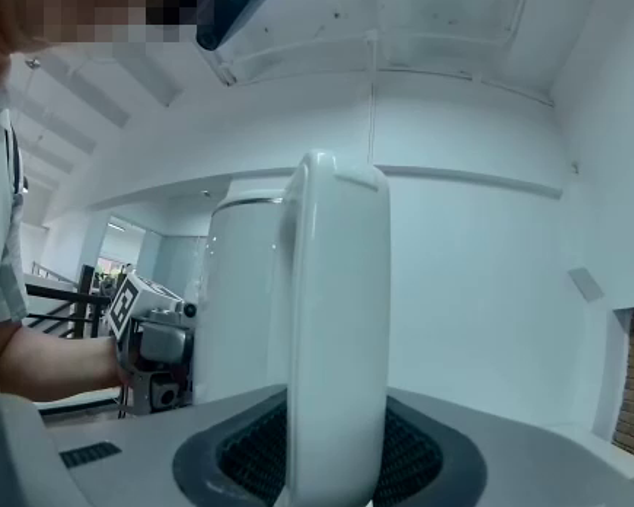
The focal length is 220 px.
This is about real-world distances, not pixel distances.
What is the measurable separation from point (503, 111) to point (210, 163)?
2.177 m

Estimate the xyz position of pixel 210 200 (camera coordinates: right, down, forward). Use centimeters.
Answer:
(-185.4, -94.8, 366.9)

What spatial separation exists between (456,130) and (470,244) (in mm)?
741

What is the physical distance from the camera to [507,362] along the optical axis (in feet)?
2.548

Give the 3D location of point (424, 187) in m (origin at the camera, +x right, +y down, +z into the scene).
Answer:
(0.600, -0.384, 1.147)

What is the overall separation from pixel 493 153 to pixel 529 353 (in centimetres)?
113.1

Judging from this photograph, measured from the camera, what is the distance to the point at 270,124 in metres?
1.583

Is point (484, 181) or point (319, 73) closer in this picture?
point (484, 181)

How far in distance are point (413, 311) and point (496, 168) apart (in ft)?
3.135

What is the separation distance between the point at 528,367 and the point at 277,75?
2.810 meters

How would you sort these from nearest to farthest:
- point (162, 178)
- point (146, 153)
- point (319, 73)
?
point (319, 73) → point (162, 178) → point (146, 153)

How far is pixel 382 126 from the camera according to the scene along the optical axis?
130.0cm

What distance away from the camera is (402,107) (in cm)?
129.9

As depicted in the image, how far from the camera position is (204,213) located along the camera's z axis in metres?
3.796

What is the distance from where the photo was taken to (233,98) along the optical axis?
1.856 metres

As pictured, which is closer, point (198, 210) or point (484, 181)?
point (484, 181)

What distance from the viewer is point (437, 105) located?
122.8 cm

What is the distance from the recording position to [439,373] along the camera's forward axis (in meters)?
0.866

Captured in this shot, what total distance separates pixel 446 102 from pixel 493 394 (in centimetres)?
177.6

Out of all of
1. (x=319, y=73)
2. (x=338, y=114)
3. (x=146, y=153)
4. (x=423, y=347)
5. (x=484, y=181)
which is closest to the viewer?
(x=423, y=347)

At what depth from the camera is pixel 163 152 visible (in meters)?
1.965

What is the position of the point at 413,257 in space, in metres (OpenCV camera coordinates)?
(0.488, 0.013, 1.060)
